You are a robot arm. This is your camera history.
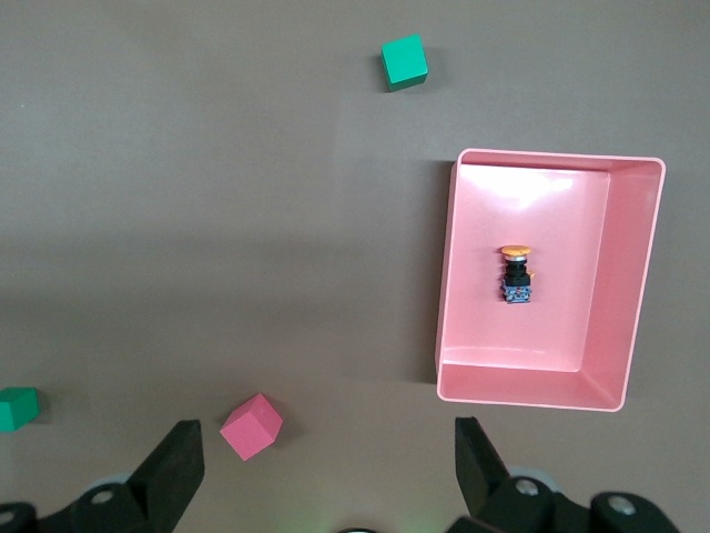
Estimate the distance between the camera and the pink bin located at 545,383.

60.8 cm.

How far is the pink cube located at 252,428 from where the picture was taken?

62.5 cm.

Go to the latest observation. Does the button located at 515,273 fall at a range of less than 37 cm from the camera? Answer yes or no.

No.

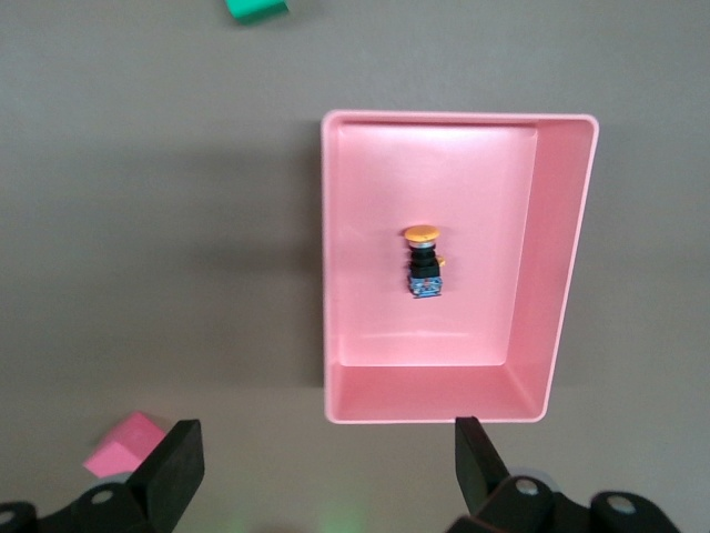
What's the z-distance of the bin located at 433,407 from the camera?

48.6 cm.

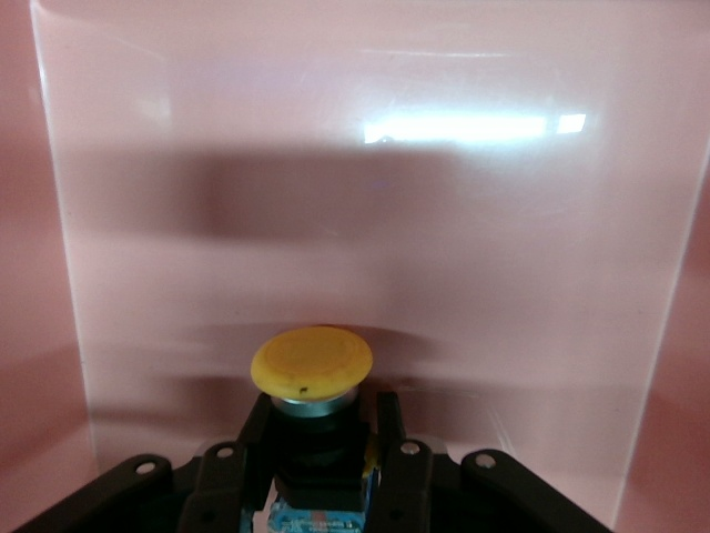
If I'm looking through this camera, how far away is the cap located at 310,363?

13.8 cm.

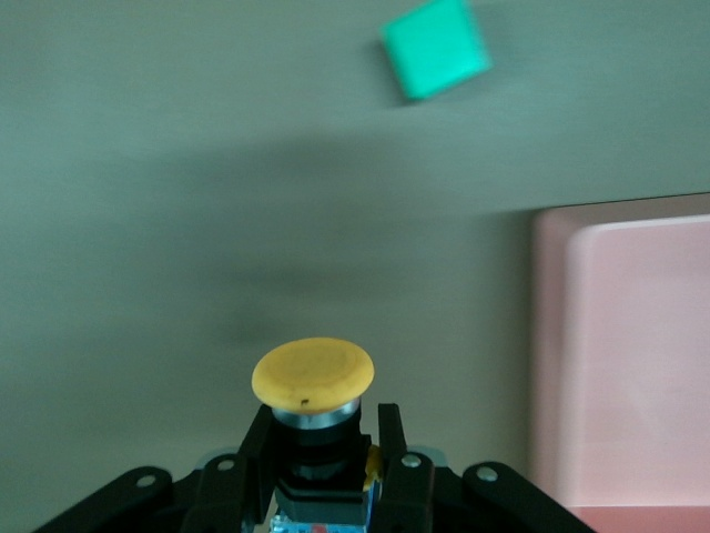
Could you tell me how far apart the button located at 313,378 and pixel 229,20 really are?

29.6 cm.

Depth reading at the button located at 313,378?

13.9 cm.

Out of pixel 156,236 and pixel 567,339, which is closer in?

Pixel 567,339.

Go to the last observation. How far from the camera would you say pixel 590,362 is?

37.3 cm.

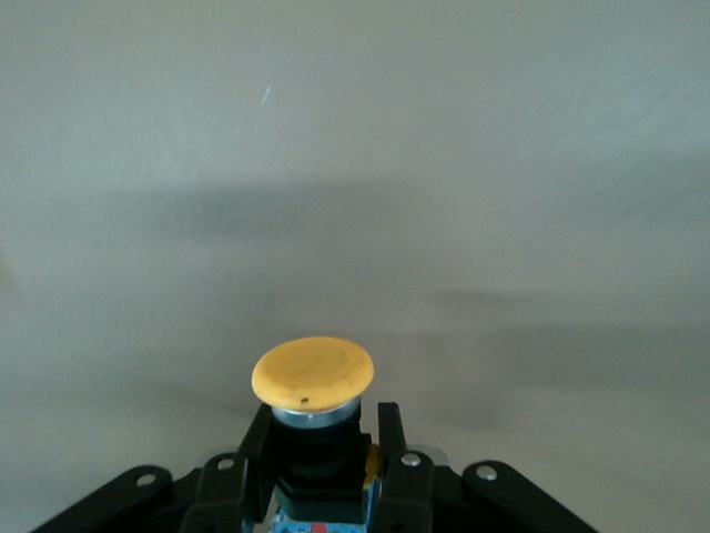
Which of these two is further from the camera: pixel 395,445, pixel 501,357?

Pixel 501,357.

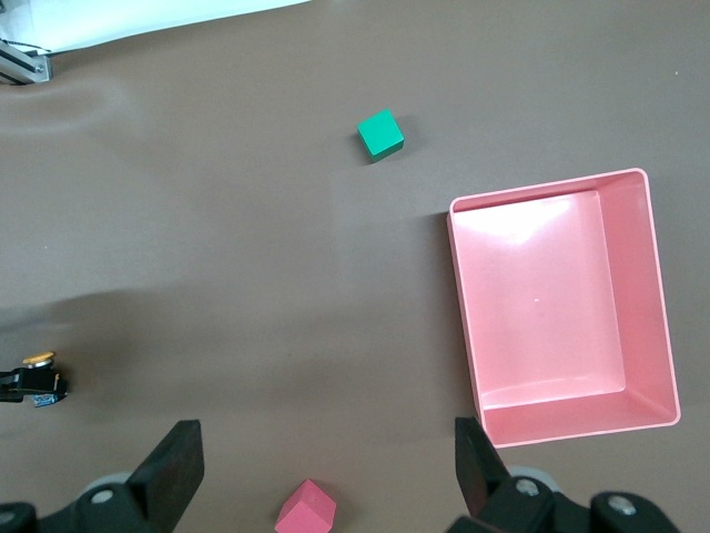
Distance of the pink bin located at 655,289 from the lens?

53.6 cm.

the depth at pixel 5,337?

68.2 cm.

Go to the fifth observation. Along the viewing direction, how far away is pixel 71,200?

25.9 cm.

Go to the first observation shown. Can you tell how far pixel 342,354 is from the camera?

66.2 cm.

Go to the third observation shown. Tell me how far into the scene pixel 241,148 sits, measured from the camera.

14.3 cm.

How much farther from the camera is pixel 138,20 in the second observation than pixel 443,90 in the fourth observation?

10.3 cm.

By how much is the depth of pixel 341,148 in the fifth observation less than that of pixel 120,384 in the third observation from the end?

20.4 cm.

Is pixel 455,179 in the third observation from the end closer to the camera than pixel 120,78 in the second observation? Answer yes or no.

Yes.

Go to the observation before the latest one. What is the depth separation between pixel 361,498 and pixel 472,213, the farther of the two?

8.4 cm.

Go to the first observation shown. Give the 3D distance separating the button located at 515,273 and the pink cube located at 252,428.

43.8 cm.

